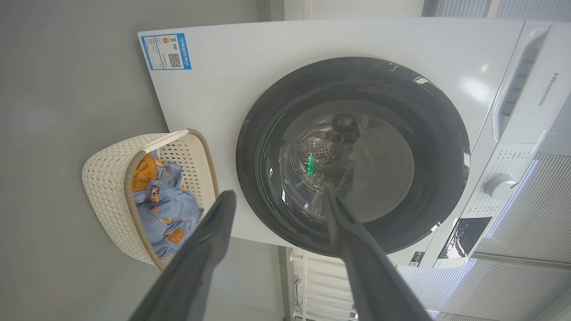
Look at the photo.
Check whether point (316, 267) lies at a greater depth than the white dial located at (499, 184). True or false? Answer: True.
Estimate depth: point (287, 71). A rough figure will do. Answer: 406 millimeters.
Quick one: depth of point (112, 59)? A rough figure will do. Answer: 417 millimeters.
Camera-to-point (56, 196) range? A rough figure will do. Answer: 345 millimeters.
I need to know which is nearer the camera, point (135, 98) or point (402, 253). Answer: Point (135, 98).
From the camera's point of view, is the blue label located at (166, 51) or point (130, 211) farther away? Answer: The blue label located at (166, 51).
